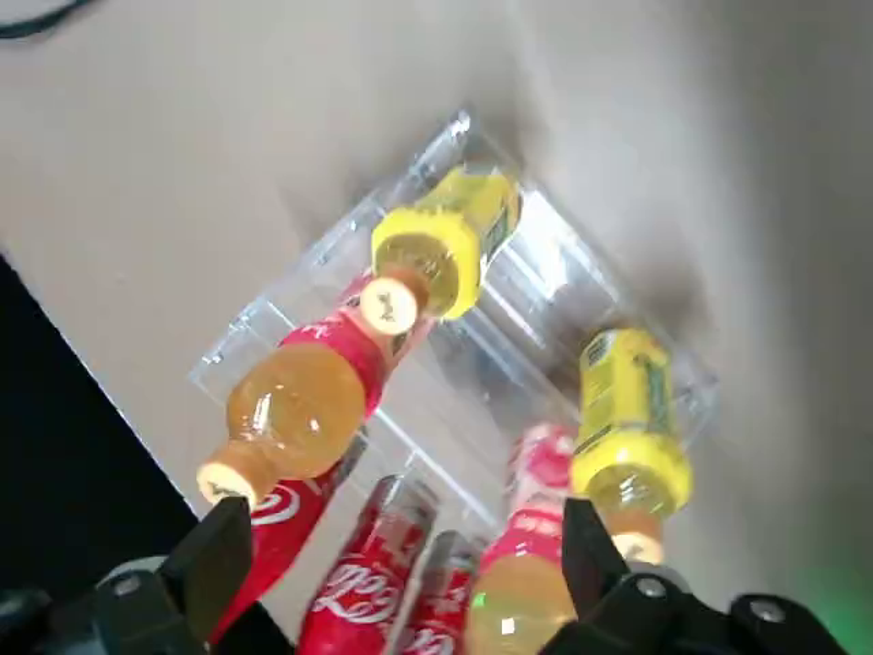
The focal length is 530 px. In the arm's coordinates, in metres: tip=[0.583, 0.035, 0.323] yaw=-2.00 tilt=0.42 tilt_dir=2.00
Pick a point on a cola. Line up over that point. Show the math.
Cola: at (349, 617)
Where the gripper would land: (546, 234)
Error right in the image ≈ -0.066 m
Error up in the image ≈ -0.157 m
Image right, in the arm's axes = (cos(yaw), sin(yaw)) = (cos(-2.00), sin(-2.00)) = (-0.416, -0.909)
Image up, in the arm's axes = (-sin(yaw), cos(yaw)) = (0.909, -0.416)
Move = error right × image right + error up × image up = -0.066 × (-0.416, -0.909) + (-0.157) × (0.909, -0.416) = (-0.115, 0.125) m
Goal = tip + move = (0.583, 0.035) + (-0.115, 0.125) = (0.468, 0.160) m
Length of the move = √((-0.115)² + 0.125²) = 0.170 m
Already lined up (within 0.02 m)? 0.170 ≥ 0.02, so no
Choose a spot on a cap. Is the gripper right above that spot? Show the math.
Cap: at (238, 470)
Where the gripper would land: (546, 234)
Error right in the image ≈ -0.090 m
Error up in the image ≈ -0.032 m
Image right, in the arm's axes = (cos(yaw), sin(yaw)) = (cos(-2.00), sin(-2.00)) = (-0.416, -0.909)
Image up, in the arm's axes = (-sin(yaw), cos(yaw)) = (0.909, -0.416)
Move = error right × image right + error up × image up = -0.090 × (-0.416, -0.909) + (-0.032) × (0.909, -0.416) = (0.008, 0.095) m
Goal = tip + move = (0.583, 0.035) + (0.008, 0.095) = (0.591, 0.130) m
Length of the move = √(0.008² + 0.095²) = 0.095 m
Lined up (within 0.02 m)? 0.095 ≥ 0.02, so no
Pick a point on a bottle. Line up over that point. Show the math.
Bottle: at (298, 408)
Where the gripper would land: (546, 234)
Error right in the image ≈ -0.086 m
Error up in the image ≈ -0.027 m
Image right, in the arm's axes = (cos(yaw), sin(yaw)) = (cos(-2.00), sin(-2.00)) = (-0.416, -0.909)
Image up, in the arm's axes = (-sin(yaw), cos(yaw)) = (0.909, -0.416)
Move = error right × image right + error up × image up = -0.086 × (-0.416, -0.909) + (-0.027) × (0.909, -0.416) = (0.011, 0.089) m
Goal = tip + move = (0.583, 0.035) + (0.011, 0.089) = (0.594, 0.124) m
Length of the move = √(0.011² + 0.089²) = 0.090 m
Already lined up (within 0.02 m)? 0.090 ≥ 0.02, so no
